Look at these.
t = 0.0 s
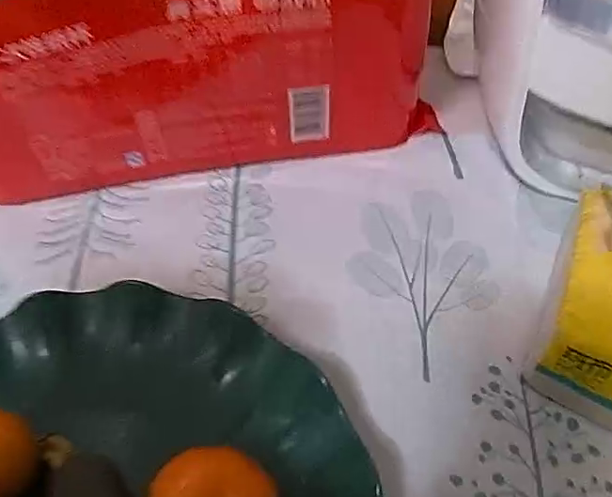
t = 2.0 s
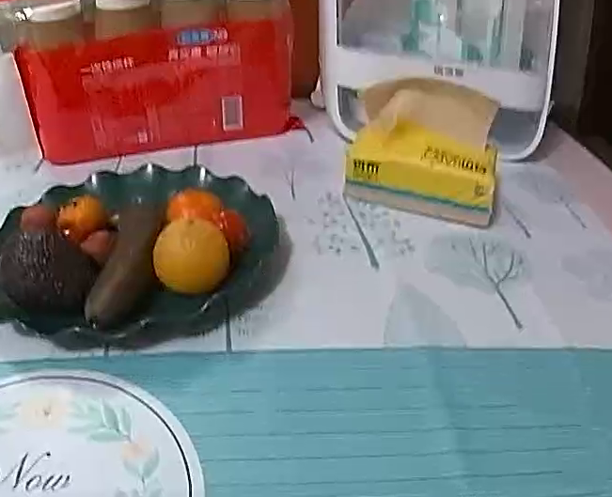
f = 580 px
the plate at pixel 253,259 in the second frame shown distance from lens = 413 mm
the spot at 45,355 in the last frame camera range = 349 mm
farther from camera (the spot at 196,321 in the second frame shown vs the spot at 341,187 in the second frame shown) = The spot at 341,187 in the second frame shown
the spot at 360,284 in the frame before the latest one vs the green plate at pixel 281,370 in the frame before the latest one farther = The spot at 360,284 in the frame before the latest one
